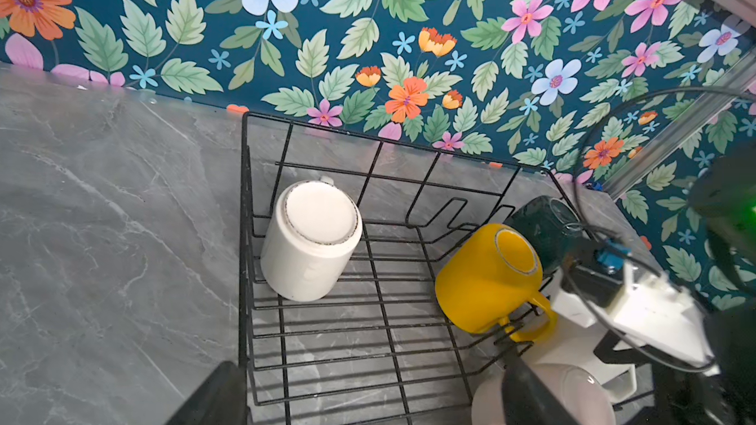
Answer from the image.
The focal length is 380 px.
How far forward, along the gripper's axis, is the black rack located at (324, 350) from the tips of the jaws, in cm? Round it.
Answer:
19 centimetres
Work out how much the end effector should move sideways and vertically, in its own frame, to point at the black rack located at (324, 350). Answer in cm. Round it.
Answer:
Left by 5 centimetres; down by 23 centimetres
